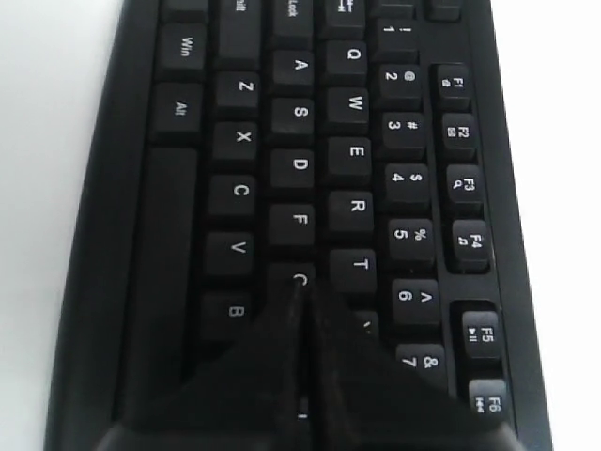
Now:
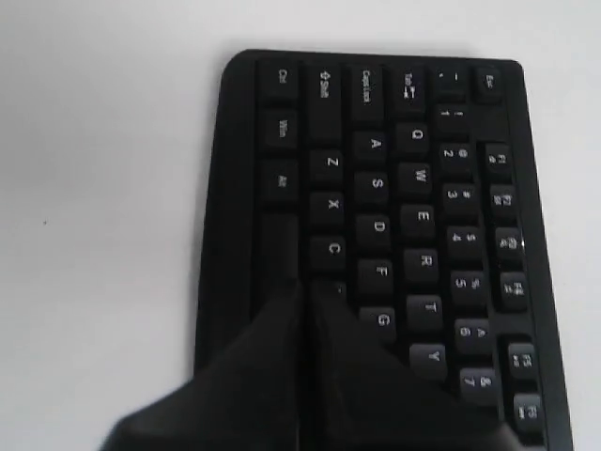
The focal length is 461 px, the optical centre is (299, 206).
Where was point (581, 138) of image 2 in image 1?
[568, 73]
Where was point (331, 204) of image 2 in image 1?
[240, 136]
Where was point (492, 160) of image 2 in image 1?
[446, 84]
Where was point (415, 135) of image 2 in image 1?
[351, 55]
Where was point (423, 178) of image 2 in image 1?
[358, 105]
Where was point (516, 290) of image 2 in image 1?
[474, 244]
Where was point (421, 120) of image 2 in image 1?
[358, 38]
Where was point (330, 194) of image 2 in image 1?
[240, 124]
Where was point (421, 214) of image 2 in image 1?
[354, 149]
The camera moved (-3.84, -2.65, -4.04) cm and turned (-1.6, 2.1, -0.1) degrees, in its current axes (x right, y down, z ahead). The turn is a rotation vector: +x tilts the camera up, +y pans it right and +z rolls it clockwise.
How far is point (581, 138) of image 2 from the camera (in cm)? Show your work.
Match in image 1: (568, 73)
Lens distortion: small
With the camera's turn undone = (568, 73) rotated by (1.6, -2.1, 0.1) degrees = (548, 62)
Parallax in y = 62 − 138 = -76 px
Pixels from centre = 62 − 206 = -144 px
Depth = (focal length × move down − pixels from centre × move ahead) ÷ parallax = (461 × (-2.65) − (-144) × (-4.04)) ÷ (-76) = (-1221.65 − 581.76) ÷ (-76) = -1803.41 ÷ (-76) = 23.7 cm
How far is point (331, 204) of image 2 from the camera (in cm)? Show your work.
Match in image 1: (240, 136)
Lens distortion: small
With the camera's turn undone = (240, 136) rotated by (1.6, -2.1, 0.1) degrees = (223, 122)
Parallax in x = 223 − 331 = -108 px
Pixels from centre = 223 − 299 = -76 px
Depth = (focal length × move right − pixels from centre × move ahead) ÷ parallax = (461 × (-3.84) − (-76) × (-4.04)) ÷ (-108) = (-1770.24 − 307.04) ÷ (-108) = -2077.28 ÷ (-108) = 19.2 cm
